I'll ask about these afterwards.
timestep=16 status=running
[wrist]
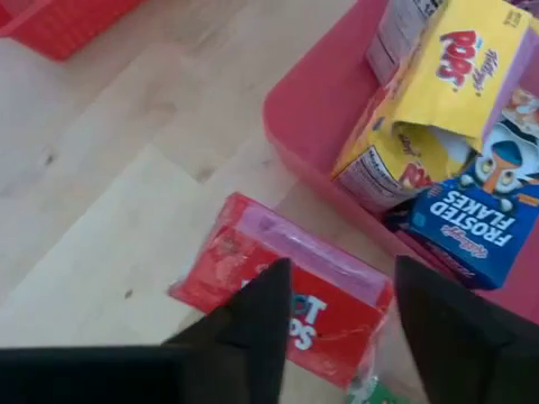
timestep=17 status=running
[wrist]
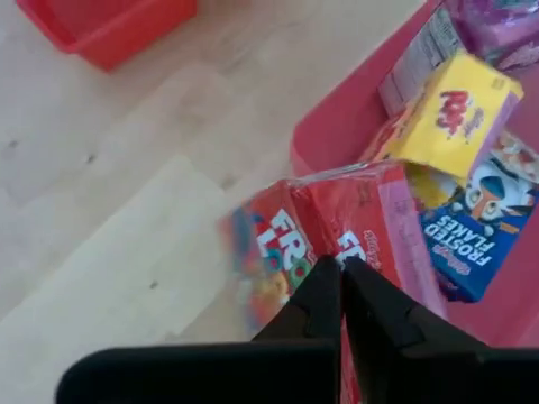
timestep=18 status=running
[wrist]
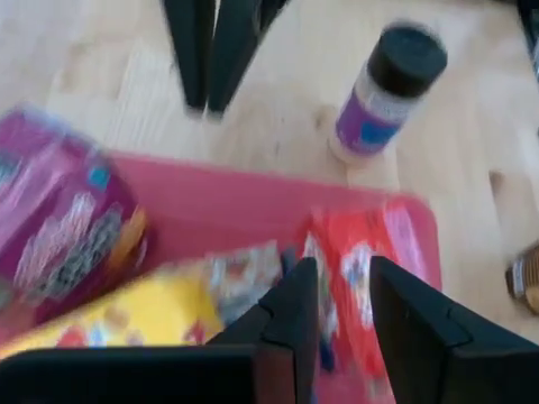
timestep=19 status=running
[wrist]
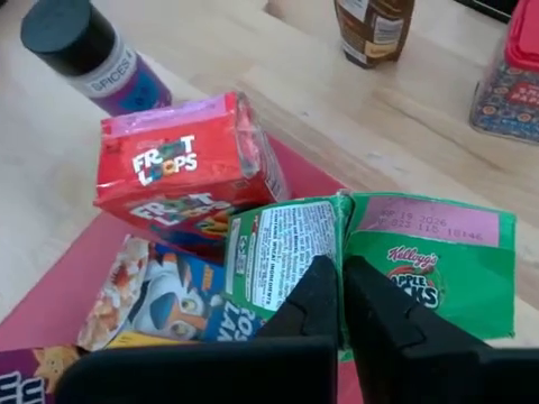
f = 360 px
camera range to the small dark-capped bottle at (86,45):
22.1 cm
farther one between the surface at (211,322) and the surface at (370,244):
The surface at (211,322)
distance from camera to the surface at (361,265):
9.5 cm
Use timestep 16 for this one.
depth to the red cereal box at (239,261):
12.1 cm
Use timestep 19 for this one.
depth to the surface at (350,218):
10.7 cm
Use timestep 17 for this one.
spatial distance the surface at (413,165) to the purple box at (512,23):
9.5 cm
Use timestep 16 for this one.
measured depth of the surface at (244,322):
6.7 cm
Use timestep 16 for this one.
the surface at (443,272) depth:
21.6 cm
